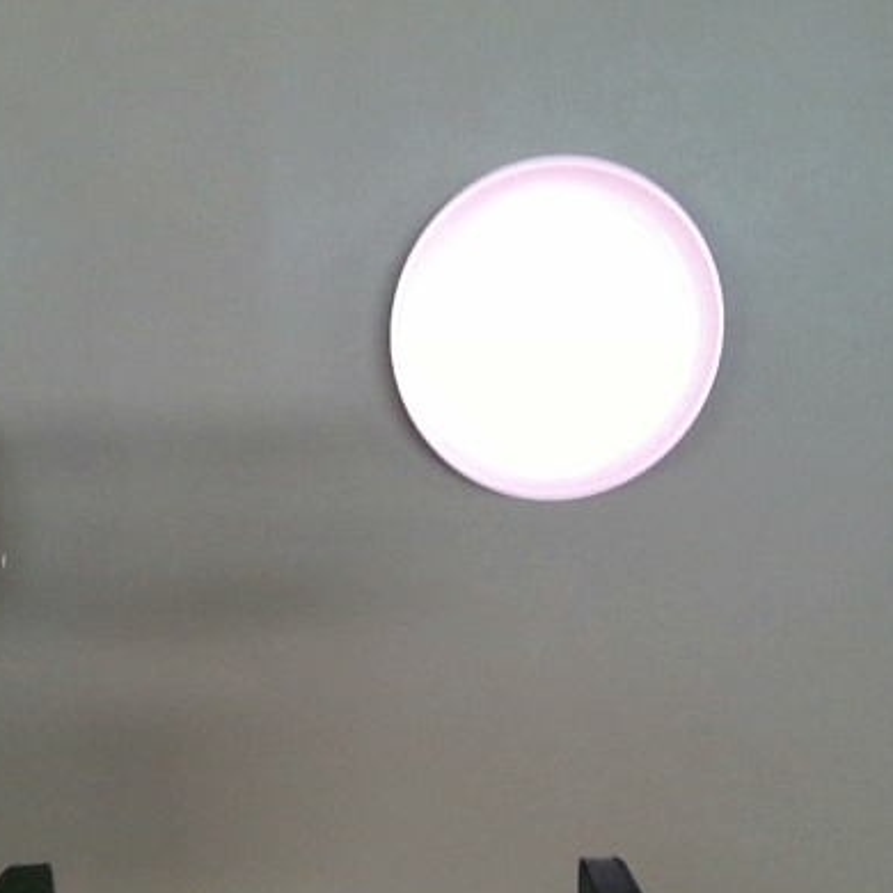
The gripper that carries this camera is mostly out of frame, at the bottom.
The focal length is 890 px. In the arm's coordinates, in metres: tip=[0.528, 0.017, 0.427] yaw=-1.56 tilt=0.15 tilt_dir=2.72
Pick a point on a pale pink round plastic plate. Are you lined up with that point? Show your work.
Pale pink round plastic plate: pixel (557, 310)
Spot straight below the gripper: (393, 481)
Offset right in the image ≈ 0.100 m
Offset up in the image ≈ 0.106 m
Image right, in the arm's axes = (cos(yaw), sin(yaw)) = (cos(-1.56), sin(-1.56)) = (0.011, -1.000)
Image up, in the arm's axes = (-sin(yaw), cos(yaw)) = (1.000, 0.011)
Move = offset right * image right + offset up * image up = 0.100 * (0.011, -1.000) + 0.106 * (1.000, 0.011) = (0.107, -0.099) m
New position = tip + move = (0.528, 0.017) + (0.107, -0.099) = (0.635, -0.082) m
Length of the move = sqrt(0.107^2 + (-0.099)^2) = 0.146 m
Lined up (within 0.02 m)? 0.146 >= 0.02, so no
